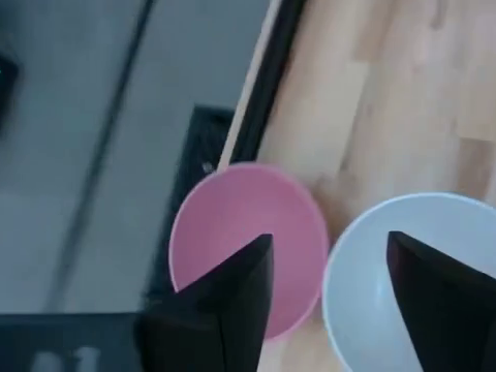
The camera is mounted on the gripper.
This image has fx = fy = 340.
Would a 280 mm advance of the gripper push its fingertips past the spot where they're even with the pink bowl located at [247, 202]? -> Yes
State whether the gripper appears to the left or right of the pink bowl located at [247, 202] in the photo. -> right
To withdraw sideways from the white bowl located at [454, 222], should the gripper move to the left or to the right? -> left
